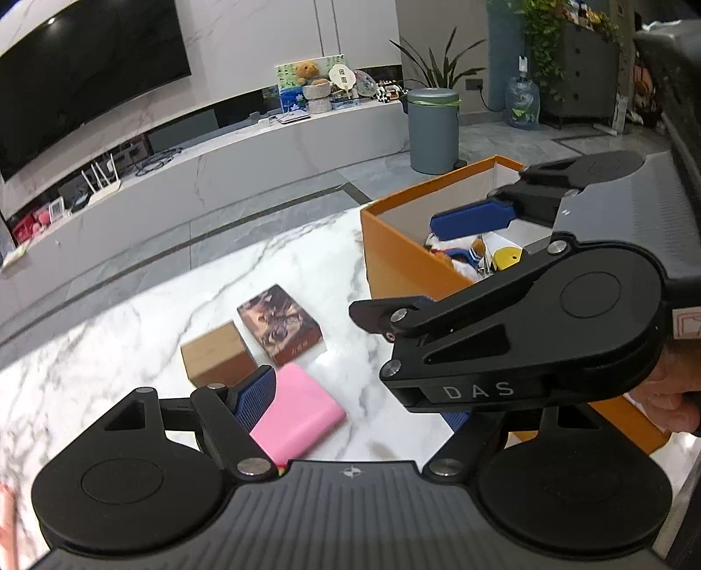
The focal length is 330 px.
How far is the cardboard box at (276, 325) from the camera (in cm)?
33.6
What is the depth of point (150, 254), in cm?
130.4
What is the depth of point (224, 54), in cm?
122.4
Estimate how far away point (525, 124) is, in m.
1.961
